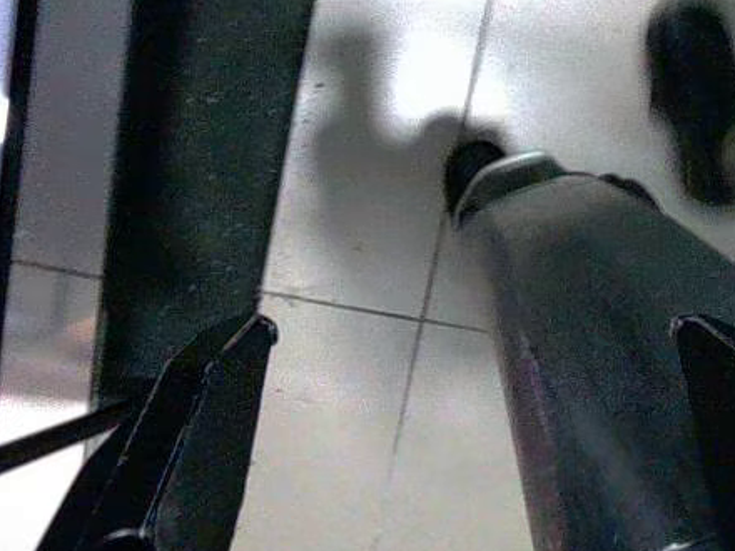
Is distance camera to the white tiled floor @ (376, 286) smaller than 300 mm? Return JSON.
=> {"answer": false}
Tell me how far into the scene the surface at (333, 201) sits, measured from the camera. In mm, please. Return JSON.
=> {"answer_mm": 623}
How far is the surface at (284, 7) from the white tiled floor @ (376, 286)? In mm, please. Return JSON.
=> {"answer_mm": 257}
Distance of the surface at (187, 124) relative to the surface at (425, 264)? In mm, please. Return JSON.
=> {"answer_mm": 244}
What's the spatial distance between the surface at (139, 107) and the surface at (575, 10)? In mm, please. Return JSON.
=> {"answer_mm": 386}
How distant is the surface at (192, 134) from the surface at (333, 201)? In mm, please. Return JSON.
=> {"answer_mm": 136}
